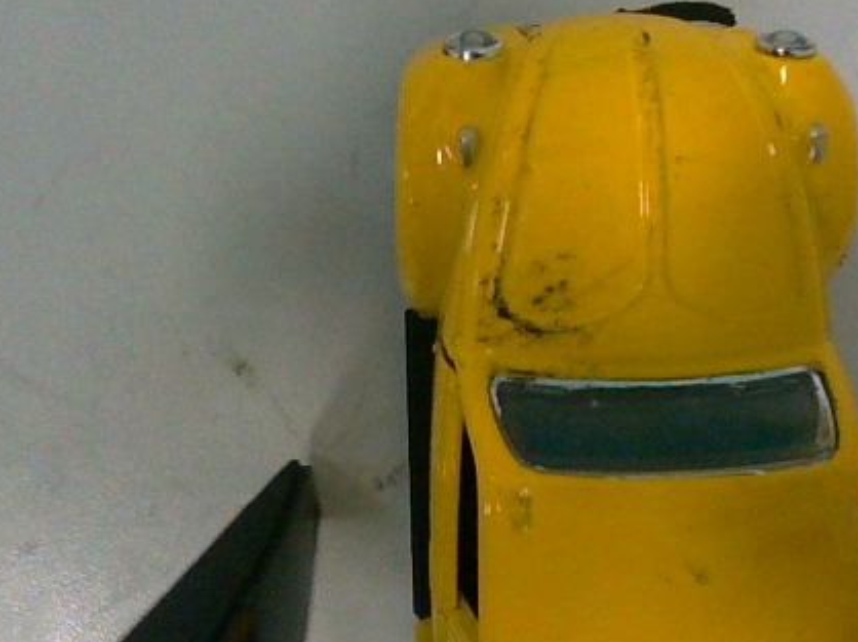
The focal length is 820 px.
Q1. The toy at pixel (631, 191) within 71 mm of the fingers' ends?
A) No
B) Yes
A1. B

